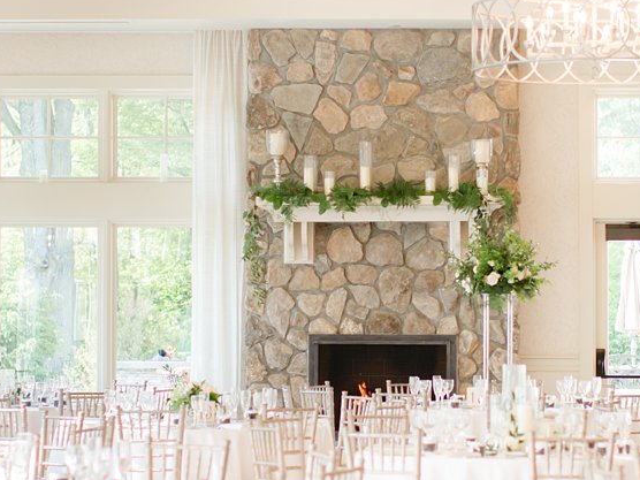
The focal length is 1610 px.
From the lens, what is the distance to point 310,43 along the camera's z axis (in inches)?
555

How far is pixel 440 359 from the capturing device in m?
14.2

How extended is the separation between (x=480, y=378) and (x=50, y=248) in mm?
4228

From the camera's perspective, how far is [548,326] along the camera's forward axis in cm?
1429

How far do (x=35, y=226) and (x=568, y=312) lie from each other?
195 inches

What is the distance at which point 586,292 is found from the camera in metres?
14.3

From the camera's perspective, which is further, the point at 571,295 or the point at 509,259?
the point at 571,295

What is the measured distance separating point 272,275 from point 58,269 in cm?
215

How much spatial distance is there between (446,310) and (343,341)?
3.08ft

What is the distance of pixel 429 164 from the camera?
14042mm

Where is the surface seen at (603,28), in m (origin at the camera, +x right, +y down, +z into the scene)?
(1.52, -1.13, 8.55)

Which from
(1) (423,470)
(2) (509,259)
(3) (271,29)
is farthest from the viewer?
(3) (271,29)

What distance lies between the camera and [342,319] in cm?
1412

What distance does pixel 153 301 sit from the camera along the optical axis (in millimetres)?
14958

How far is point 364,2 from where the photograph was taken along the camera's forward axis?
531 inches

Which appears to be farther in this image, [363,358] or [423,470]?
[363,358]

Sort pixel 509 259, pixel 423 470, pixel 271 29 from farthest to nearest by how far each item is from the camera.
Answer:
pixel 271 29 > pixel 509 259 > pixel 423 470

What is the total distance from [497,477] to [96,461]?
2638 millimetres

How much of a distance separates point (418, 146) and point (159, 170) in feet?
8.19

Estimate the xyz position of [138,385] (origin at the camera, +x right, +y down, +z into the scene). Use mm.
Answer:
(-1402, 1125, 12522)

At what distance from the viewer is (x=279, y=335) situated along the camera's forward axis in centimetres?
1415

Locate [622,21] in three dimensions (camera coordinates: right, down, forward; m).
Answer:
(1.53, -1.11, 8.08)

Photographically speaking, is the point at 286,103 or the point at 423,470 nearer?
the point at 423,470
